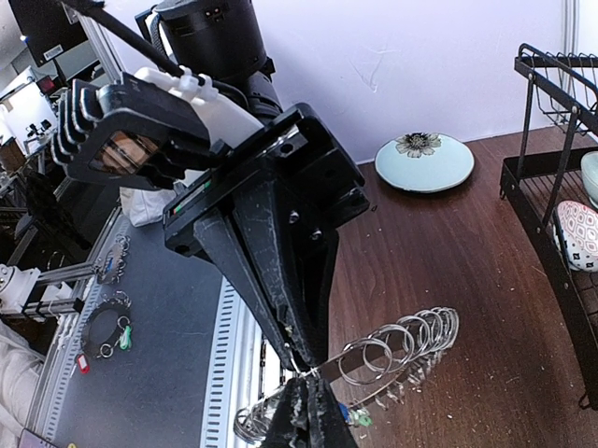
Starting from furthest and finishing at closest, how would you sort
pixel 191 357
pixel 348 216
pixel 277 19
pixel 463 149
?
pixel 463 149 > pixel 277 19 > pixel 191 357 > pixel 348 216

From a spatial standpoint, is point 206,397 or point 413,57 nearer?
point 206,397

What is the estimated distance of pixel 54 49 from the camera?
1.660 ft

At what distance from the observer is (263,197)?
133 mm

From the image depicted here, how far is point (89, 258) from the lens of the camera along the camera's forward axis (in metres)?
0.72

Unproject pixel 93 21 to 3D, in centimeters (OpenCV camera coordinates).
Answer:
(-42.9, -40.8, 46.2)

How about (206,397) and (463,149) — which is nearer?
(206,397)

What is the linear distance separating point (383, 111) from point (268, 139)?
22.70 inches

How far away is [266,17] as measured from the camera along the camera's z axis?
523mm

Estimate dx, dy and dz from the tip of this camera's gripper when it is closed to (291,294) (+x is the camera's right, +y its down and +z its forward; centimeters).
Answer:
(-0.6, -2.6, 2.9)

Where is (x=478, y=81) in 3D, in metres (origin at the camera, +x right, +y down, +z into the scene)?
(0.394, -0.313, 0.590)

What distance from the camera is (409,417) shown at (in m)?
0.30

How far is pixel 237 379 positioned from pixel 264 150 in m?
0.36

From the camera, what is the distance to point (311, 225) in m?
0.16

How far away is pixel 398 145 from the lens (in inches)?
25.39

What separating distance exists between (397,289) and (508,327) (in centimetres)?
16.7

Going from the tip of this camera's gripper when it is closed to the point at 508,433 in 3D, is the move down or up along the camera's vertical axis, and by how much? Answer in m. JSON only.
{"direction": "down", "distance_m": 0.182}

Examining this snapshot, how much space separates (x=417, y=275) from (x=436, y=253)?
5.0cm

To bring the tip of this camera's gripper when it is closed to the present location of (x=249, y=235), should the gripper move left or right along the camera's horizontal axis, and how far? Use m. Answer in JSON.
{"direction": "left", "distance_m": 0.024}

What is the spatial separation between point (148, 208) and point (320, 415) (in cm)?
71.1

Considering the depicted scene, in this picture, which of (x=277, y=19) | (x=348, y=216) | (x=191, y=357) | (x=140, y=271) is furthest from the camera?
(x=140, y=271)

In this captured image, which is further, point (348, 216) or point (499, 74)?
point (499, 74)

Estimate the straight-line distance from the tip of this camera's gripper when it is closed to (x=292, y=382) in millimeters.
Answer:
10

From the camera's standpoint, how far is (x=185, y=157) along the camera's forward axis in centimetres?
11.9

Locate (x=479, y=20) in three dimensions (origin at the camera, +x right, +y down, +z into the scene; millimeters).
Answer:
(368, -419, 498)

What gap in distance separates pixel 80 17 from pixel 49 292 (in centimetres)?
69.2

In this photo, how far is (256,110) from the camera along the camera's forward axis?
18.7cm
